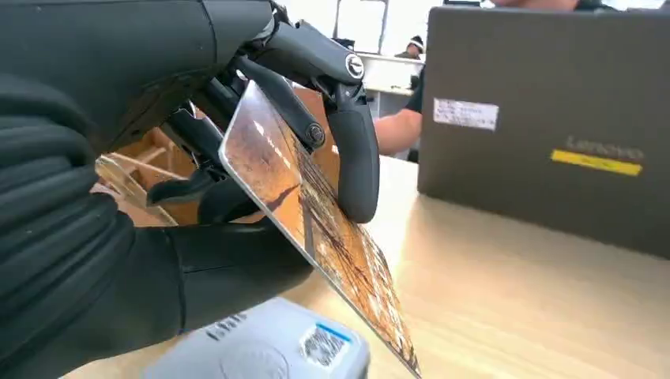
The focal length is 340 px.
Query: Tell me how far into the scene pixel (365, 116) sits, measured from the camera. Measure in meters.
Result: About 0.139 m from the camera.
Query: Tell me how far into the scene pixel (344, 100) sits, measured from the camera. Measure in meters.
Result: About 0.136 m from the camera.
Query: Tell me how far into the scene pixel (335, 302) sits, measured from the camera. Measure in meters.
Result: About 0.253 m from the camera.
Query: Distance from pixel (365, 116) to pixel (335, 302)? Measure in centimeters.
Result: ~16.1 cm
